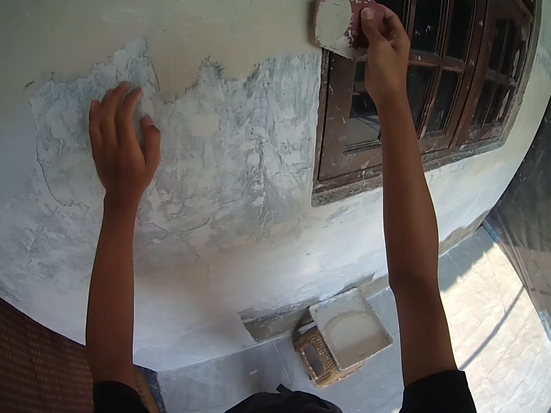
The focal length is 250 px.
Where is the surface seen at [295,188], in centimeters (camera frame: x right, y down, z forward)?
(3.8, -3.4, 46.2)

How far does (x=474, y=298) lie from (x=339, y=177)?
6.003 ft

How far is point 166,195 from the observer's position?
36.0cm

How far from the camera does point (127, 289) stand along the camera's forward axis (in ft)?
0.942

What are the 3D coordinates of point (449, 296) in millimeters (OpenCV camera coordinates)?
(1333, 678, 1452)

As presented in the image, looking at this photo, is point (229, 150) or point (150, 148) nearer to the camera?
point (150, 148)

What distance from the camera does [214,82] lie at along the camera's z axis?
10.63 inches

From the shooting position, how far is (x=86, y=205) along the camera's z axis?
30.4 centimetres

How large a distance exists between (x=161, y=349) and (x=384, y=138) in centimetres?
116.0

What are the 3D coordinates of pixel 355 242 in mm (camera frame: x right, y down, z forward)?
(246, 110, 735)

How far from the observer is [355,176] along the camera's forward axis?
55.1 cm

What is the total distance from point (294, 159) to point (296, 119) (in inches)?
2.94

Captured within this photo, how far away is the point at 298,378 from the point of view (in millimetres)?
1159

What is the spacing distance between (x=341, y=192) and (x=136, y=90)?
45.7 cm

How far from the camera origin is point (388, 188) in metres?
0.303

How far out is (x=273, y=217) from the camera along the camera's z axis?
0.492 m

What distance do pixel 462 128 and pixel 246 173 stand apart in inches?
27.74

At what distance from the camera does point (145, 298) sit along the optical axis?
21.54 inches

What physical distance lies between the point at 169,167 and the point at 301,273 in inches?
21.98
